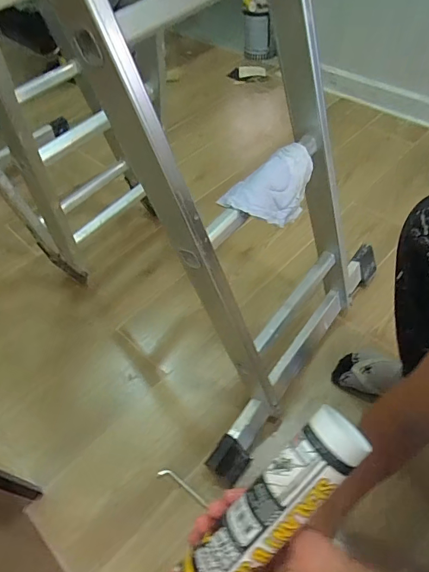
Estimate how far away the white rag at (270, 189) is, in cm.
63.2
